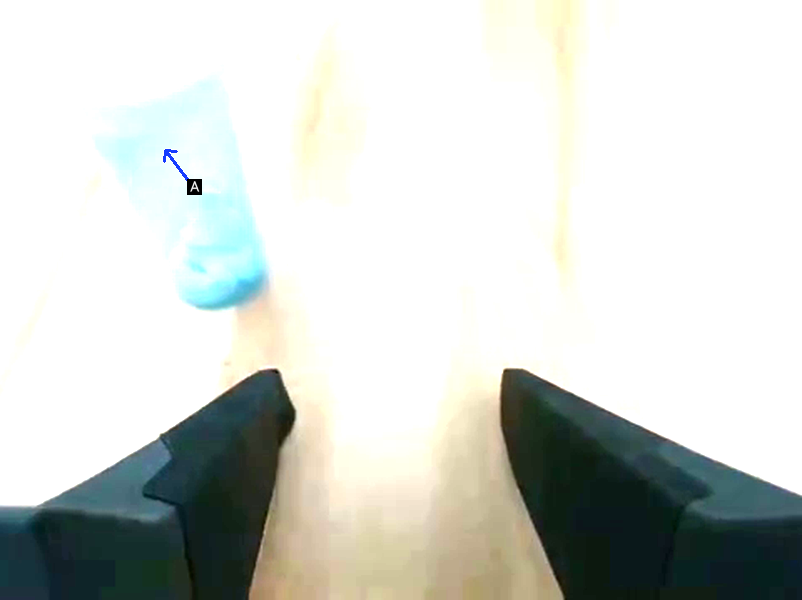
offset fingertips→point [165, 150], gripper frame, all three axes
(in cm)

left: 3.2; up: 5.0; back: 2.2

